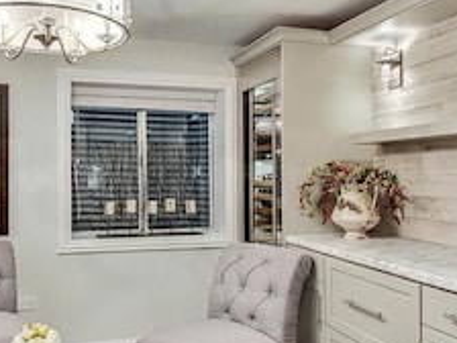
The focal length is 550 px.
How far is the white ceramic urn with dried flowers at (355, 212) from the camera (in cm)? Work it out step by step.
Endpoints: (353, 184), (353, 239)
True size ≈ 33.3 cm
Size in pixels = 239 - 184 = 55 px
Depth = focal length × true size / size in pixels = 550 × 33.3 / 55 = 333.0 cm
